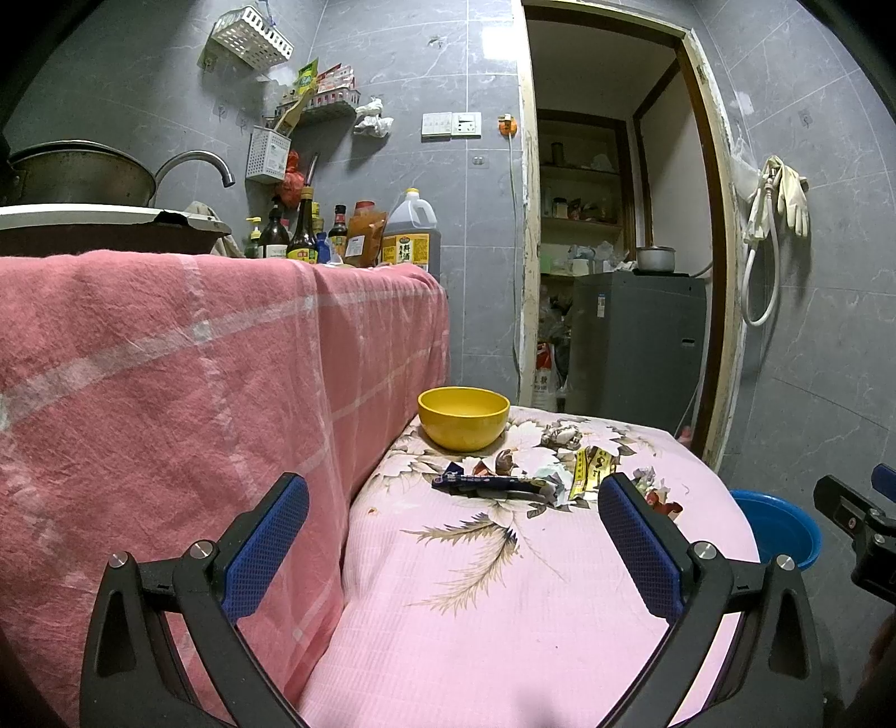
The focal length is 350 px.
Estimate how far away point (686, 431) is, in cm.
122.1
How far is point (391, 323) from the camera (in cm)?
42.2
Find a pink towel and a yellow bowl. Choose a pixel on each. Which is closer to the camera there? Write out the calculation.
Pink towel: pixel (163, 387), depth ≈ 9.6 cm
Yellow bowl: pixel (462, 418), depth ≈ 45.2 cm
Compare the depths: 9.6 < 45.2
Closer: pink towel
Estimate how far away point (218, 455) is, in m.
0.12
